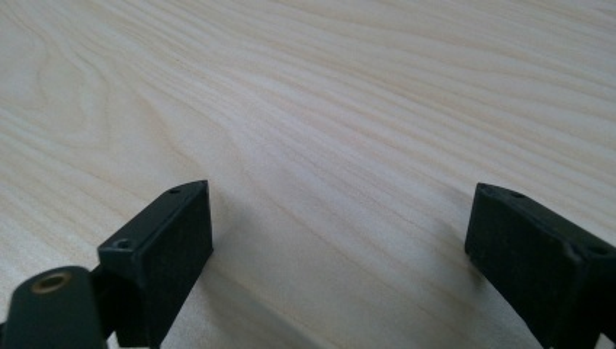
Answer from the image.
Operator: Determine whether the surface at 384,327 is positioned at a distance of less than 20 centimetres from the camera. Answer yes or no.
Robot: yes
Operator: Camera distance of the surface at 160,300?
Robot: I'd estimate 6.2 centimetres.
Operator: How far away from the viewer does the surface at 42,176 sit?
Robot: The camera is 11.2 centimetres from the surface at 42,176.
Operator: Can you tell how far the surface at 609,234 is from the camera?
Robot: Estimated at 10.2 centimetres.
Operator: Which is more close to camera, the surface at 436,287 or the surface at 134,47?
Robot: The surface at 436,287 is closest.
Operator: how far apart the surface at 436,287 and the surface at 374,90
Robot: Roughly 7.9 centimetres.
